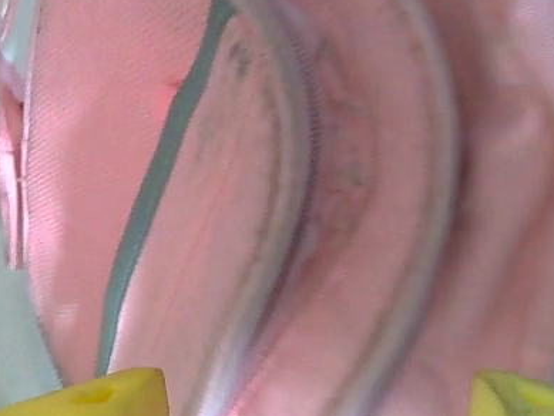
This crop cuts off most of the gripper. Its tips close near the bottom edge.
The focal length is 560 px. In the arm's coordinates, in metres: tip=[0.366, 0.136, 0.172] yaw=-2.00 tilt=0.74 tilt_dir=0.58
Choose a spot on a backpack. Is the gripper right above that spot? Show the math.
Backpack: pixel (285, 183)
Where the gripper would land: (484, 300)
Error right in the picture ≈ -0.034 m
Error up in the picture ≈ 0.033 m
Picture right, in the arm's axes = (cos(yaw), sin(yaw)) = (cos(-2.00), sin(-2.00)) = (-0.416, -0.909)
Picture up, in the arm's axes = (-sin(yaw), cos(yaw)) = (0.909, -0.416)
Move = error right · picture right + error up · picture up = -0.034 · (-0.416, -0.909) + 0.033 · (0.909, -0.416) = (0.044, 0.017) m
Goal = tip + move = (0.366, 0.136) + (0.044, 0.017) = (0.410, 0.153) m
Length of the move = √(0.044² + 0.017²) = 0.047 m
Lined up (within 0.02 m)? 0.047 ≥ 0.02, so no
